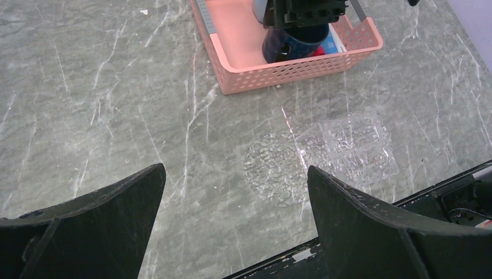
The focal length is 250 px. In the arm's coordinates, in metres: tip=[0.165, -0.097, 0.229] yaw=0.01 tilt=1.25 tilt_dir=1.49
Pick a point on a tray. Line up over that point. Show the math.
Tray: pixel (232, 33)
Where the gripper would land: (197, 205)
Gap right in the image: about 0.039 m
Gap up in the image: about 0.301 m
Image right, in the arm's axes = (cos(yaw), sin(yaw)) = (cos(0.01), sin(0.01)) = (1.000, 0.010)
Image up, in the arm's axes = (-sin(yaw), cos(yaw)) = (-0.010, 1.000)
Move = gap right * image right + gap up * image up = 0.039 * (1.000, 0.010) + 0.301 * (-0.010, 1.000) = (0.036, 0.301) m
Target = tip + move = (0.165, -0.097) + (0.036, 0.301) = (0.201, 0.204) m
Distance to move = sqrt(0.036^2 + 0.301^2) = 0.303 m
Already lined up (within 0.02 m)? 0.303 >= 0.02, so no
